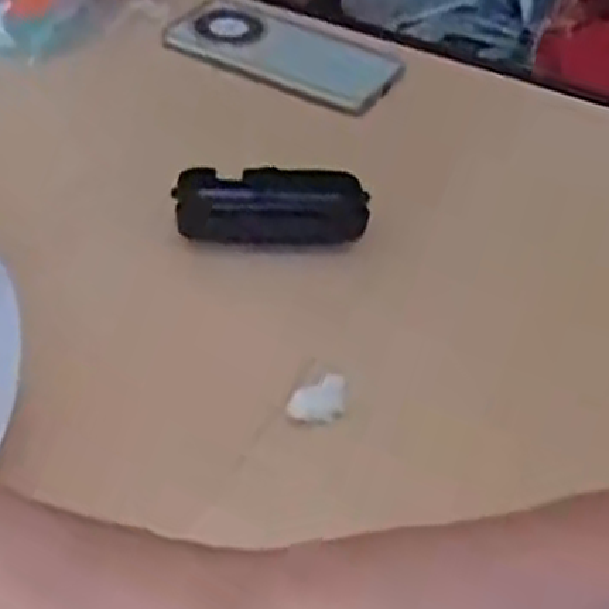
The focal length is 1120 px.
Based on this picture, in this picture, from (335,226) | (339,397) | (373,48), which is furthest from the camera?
(373,48)

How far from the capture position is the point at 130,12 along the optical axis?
82.7 cm

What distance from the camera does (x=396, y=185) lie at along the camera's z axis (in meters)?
0.753

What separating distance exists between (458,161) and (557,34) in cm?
68.1

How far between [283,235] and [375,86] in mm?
191

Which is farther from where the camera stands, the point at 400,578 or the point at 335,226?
the point at 335,226

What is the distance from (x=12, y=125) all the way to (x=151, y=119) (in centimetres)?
9.7

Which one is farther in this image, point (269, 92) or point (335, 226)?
point (269, 92)

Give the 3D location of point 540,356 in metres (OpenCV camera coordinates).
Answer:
(0.164, 0.037, 0.782)

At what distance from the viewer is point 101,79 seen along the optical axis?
78.6cm

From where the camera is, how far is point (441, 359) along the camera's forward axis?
79.1cm

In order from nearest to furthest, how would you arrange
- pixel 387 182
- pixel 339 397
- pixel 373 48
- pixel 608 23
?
pixel 339 397
pixel 387 182
pixel 373 48
pixel 608 23

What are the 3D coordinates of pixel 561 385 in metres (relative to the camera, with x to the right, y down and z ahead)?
(0.182, 0.057, 0.793)

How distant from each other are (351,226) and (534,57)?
2.690ft

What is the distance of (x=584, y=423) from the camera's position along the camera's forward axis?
2.640ft

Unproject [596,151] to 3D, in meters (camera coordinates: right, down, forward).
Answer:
(0.202, -0.105, 0.792)

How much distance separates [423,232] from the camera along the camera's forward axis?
0.755 meters

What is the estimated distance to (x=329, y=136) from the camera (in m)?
0.767

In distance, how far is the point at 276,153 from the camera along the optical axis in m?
0.766

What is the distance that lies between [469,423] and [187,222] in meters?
0.278

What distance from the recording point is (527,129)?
2.589 ft

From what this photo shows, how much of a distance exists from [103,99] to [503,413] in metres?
0.357
